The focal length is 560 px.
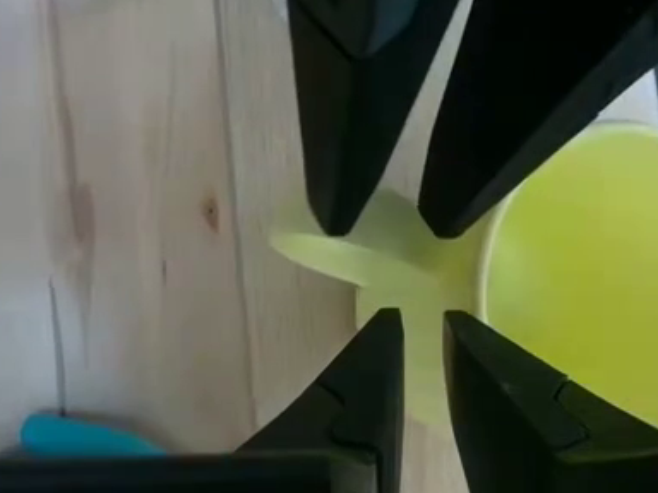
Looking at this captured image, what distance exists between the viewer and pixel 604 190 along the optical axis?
0.476ft

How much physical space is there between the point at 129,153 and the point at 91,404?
0.135 metres

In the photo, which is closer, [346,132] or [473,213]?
[346,132]

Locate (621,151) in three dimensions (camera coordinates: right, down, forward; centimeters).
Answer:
(7.5, -2.4, 13.6)

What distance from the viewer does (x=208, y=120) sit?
1.091 ft

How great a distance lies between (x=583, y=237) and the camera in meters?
0.154

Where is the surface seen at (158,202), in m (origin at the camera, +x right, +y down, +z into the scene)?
(-0.094, -0.024, 0.320)

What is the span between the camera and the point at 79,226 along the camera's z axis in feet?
1.008

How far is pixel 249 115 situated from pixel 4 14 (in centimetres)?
20.2

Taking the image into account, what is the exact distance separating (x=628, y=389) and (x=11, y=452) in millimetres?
281

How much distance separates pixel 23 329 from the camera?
0.295 meters

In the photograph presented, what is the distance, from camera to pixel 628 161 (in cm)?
13.6

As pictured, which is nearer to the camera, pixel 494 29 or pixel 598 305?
pixel 494 29

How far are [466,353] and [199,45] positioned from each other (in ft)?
0.980

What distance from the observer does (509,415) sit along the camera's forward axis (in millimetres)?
71

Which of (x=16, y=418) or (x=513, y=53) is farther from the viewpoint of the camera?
(x=16, y=418)

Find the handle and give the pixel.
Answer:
(422,358)

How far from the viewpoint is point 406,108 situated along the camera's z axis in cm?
7.7
